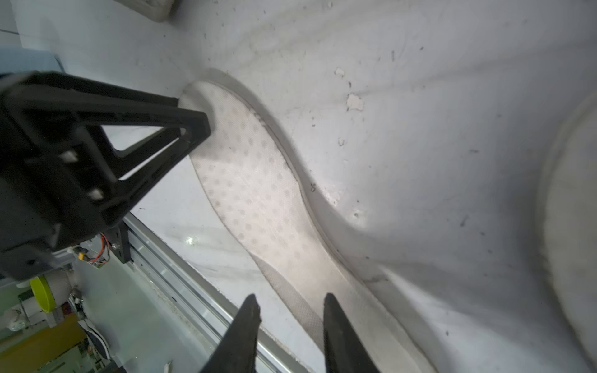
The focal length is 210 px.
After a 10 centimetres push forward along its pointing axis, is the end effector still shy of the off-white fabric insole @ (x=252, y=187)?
No.
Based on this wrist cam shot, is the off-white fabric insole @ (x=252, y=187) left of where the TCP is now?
Yes.
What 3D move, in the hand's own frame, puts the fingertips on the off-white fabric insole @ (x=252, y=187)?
Left by 2.7 centimetres; up by 2.4 centimetres; forward by 6.2 centimetres.
